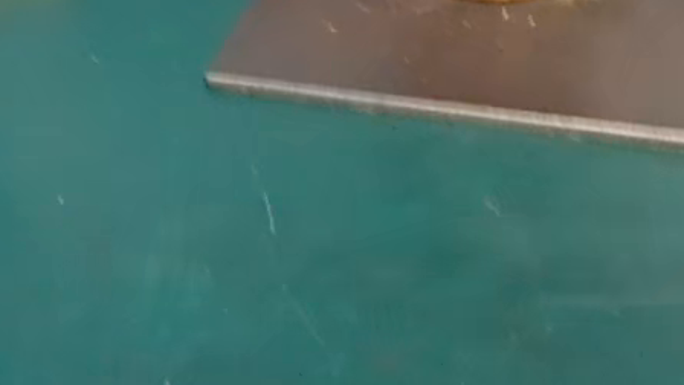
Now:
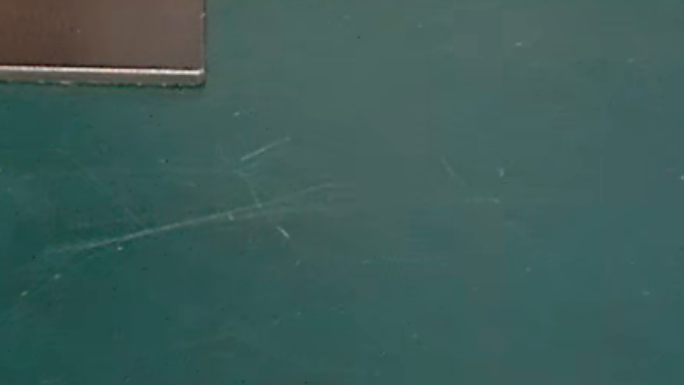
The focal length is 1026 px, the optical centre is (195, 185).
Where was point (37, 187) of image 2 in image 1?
[540, 241]
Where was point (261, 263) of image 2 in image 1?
out of view
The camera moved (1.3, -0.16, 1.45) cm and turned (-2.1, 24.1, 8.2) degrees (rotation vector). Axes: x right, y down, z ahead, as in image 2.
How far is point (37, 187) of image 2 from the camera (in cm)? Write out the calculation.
Same point in image 1: (540, 241)
Lens distortion: small
Without the rotation = (540, 241) rotated by (2.1, -24.1, -8.2) degrees = (99, 184)
Shift in x = 99 - 37 = 62 px
Pixels from centre = 99 - 195 = -96 px
Depth = (focal length * move right - pixels from centre * move ahead) / shift = (1026 * 1.3 - (-96) * 1.45) / 62 = (1333.8 - (-139.2)) / 62 = 1473 / 62 = 23.8 cm
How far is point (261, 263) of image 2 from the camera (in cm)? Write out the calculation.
Same point in image 1: out of view, so can't triangulate
Depth: about 22.4 cm
